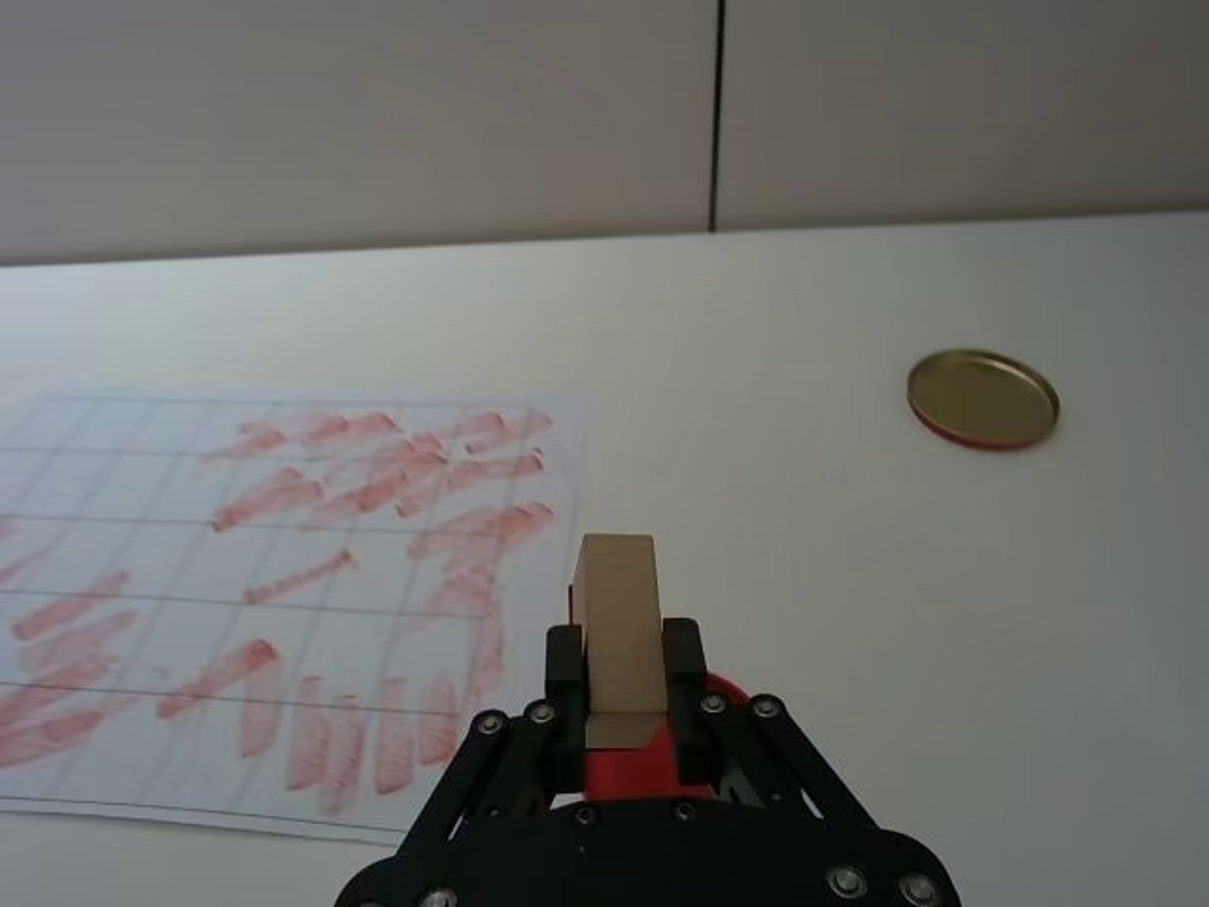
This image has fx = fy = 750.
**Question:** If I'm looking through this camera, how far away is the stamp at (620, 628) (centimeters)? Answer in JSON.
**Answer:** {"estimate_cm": 17.0}

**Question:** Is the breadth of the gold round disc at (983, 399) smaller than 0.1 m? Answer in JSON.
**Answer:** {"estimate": true}

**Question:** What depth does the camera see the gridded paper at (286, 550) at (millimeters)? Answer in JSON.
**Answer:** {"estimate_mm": 320}

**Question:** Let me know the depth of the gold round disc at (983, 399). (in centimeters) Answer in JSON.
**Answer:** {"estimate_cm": 36.0}

